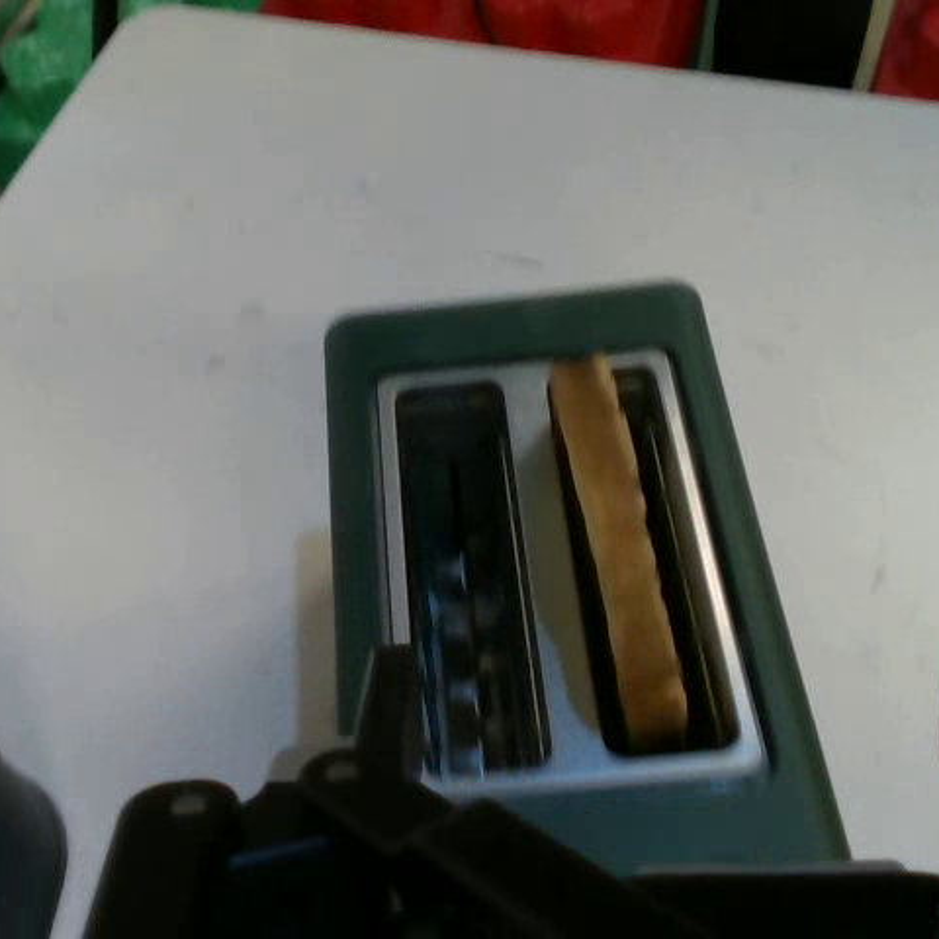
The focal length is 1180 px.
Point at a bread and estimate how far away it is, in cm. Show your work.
Pixel: (587, 411)
Endpoints: (578, 360), (664, 741)
Span in the image = √((664 - 578)² + (741 - 360)²) = 391 px
Actual span ≈ 11.2 cm
Depth = focal length × actual span / span in the image = 1180 × 11.2 / 391 = 33.8 cm
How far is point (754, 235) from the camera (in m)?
0.643
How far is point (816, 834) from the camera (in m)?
0.297
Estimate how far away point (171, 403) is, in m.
0.597
